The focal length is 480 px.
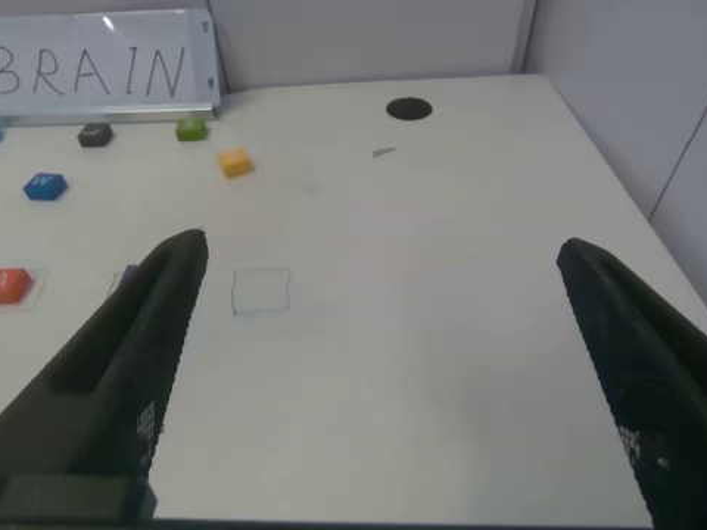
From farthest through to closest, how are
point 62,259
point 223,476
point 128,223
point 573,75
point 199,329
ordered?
point 573,75 > point 128,223 > point 62,259 > point 199,329 > point 223,476

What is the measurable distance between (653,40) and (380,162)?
28.3cm

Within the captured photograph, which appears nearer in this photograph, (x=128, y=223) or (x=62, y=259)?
(x=62, y=259)

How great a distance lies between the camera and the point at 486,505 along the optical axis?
0.923ft

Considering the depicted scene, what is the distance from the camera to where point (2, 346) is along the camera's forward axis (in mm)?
377

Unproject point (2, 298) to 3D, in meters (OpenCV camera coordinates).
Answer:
(-0.303, 0.029, 0.403)

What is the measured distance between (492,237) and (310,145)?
24.8cm

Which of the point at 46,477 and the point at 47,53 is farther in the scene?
the point at 47,53

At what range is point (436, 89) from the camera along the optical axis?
0.651 meters

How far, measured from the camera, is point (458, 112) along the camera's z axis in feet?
1.987

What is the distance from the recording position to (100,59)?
60.1cm

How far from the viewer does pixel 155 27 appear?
58.9 cm

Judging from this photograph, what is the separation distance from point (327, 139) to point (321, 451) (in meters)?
0.380

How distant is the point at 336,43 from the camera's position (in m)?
0.634

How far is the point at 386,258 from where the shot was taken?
43.0 cm

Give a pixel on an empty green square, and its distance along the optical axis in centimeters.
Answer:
[262,289], 41.0 centimeters

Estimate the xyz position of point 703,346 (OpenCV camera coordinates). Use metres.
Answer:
(0.065, 0.015, 0.089)

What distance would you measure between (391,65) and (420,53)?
42mm
